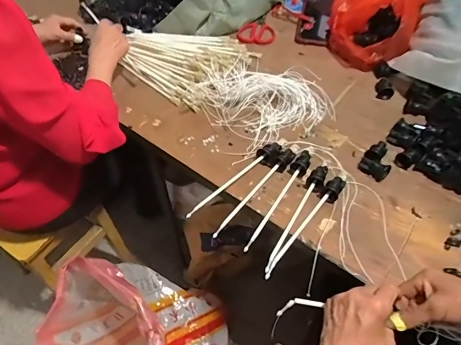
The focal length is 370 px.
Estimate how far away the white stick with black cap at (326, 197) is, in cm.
58.4
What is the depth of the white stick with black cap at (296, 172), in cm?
61.5
